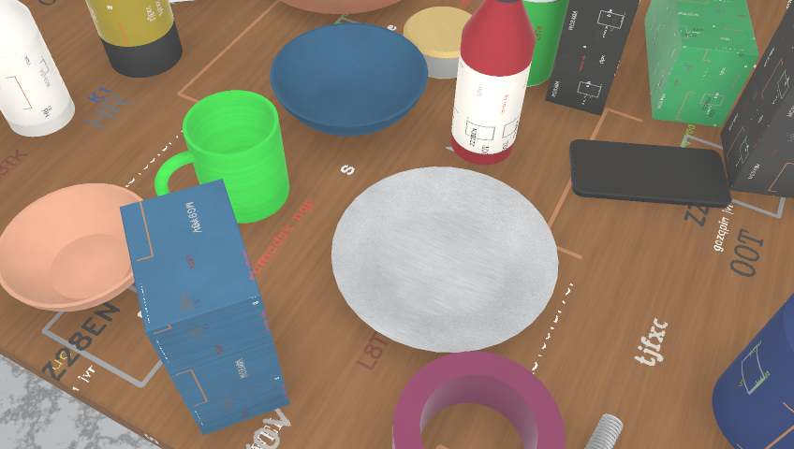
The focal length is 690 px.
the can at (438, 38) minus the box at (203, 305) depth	33.1 centimeters
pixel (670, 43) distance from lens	66.5 centimeters
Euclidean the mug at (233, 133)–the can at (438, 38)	23.6 centimeters
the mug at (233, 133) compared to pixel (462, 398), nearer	pixel (462, 398)
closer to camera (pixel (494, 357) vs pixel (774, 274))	pixel (494, 357)
